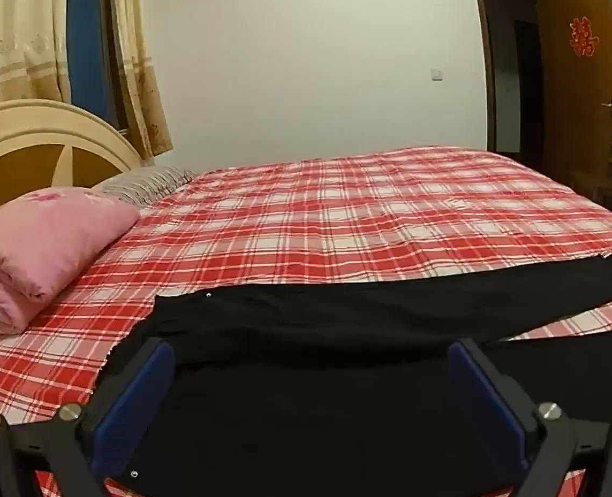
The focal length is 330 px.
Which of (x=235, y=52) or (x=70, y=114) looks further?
(x=235, y=52)

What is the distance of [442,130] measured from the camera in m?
2.25

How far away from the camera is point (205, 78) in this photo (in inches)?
82.02

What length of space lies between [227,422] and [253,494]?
3.50 inches

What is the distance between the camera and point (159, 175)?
125.9cm

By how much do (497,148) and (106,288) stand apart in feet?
14.58

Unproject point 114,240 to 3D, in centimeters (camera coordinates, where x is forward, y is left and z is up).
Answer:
(81.8, 54.1, 2.3)

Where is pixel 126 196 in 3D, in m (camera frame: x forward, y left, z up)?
(1.035, 0.638, 0.185)

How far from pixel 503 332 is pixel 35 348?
739mm

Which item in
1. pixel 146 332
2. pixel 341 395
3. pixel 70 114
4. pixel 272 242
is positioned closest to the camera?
pixel 341 395

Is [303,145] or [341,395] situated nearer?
[341,395]

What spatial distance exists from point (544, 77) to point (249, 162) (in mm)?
2808

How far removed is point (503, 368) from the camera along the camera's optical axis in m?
0.31

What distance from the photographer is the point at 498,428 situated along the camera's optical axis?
0.227ft

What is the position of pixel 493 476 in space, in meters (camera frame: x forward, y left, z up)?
(0.205, -0.168, -0.206)

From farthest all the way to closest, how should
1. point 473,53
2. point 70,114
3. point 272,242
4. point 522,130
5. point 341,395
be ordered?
point 522,130
point 473,53
point 70,114
point 272,242
point 341,395

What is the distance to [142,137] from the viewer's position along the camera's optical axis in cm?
162.9

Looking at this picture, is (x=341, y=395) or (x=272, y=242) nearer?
(x=341, y=395)

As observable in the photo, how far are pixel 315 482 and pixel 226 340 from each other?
208mm

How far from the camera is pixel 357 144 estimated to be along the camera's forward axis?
231.0 cm

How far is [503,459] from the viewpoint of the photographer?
0.06 m

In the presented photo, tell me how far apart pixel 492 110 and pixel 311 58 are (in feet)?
4.84

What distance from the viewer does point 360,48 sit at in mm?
2007
